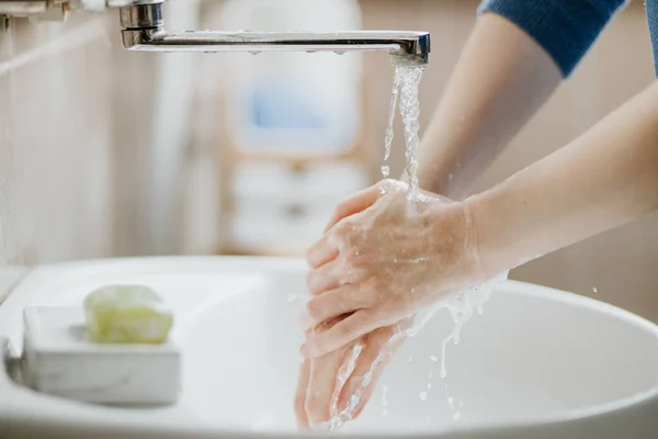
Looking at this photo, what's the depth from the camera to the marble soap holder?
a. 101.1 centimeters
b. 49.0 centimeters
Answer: a. 101.1 centimeters
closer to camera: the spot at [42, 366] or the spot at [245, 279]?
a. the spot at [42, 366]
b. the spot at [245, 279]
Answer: a. the spot at [42, 366]
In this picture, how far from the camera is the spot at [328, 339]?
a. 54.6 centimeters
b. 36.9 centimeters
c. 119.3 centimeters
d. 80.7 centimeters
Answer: c. 119.3 centimeters
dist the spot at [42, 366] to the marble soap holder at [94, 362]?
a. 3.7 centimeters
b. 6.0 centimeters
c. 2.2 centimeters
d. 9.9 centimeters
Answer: a. 3.7 centimeters
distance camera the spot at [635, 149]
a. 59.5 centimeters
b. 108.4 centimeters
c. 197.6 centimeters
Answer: b. 108.4 centimeters
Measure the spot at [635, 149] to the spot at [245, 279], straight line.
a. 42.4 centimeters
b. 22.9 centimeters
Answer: a. 42.4 centimeters
